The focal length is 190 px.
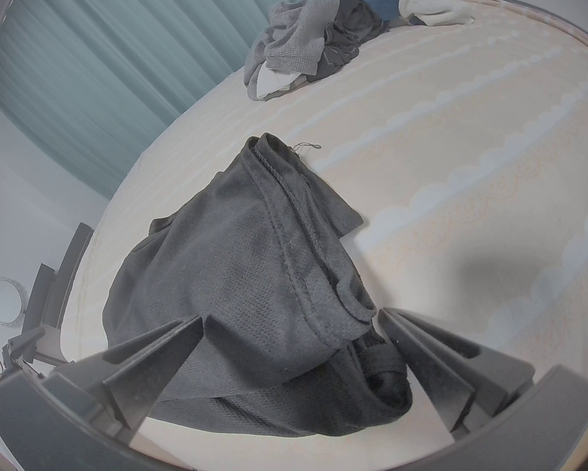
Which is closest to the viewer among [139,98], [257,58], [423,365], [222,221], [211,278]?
[423,365]

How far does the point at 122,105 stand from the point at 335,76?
1.91 metres

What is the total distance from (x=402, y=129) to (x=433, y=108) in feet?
0.13

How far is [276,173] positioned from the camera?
12.6cm

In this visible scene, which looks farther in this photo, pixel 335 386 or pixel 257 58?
pixel 257 58

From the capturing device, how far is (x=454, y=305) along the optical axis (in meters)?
0.07

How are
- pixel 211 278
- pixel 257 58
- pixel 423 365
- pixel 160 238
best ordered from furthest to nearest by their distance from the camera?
pixel 257 58 > pixel 160 238 > pixel 211 278 > pixel 423 365

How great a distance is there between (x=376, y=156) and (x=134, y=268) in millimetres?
244

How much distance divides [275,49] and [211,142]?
20.2 centimetres

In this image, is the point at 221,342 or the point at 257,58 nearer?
the point at 221,342

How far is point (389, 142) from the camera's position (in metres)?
0.13

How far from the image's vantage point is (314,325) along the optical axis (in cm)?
7.2

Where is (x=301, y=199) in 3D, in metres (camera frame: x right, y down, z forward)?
(0.005, -0.022, 0.115)

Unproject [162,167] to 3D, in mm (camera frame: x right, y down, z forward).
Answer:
(-371, -187, 457)

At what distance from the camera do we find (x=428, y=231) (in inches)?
3.66

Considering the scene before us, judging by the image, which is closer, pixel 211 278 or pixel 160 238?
pixel 211 278

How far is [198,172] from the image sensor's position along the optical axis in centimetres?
28.3

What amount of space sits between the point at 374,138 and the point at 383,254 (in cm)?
9.9

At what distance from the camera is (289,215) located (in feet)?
0.36

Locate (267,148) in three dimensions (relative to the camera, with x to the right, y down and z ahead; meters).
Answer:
(-0.019, -0.061, 0.129)

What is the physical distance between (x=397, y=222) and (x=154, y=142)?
160.3 centimetres

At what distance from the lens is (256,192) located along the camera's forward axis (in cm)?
13.6

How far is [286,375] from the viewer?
7.3 centimetres
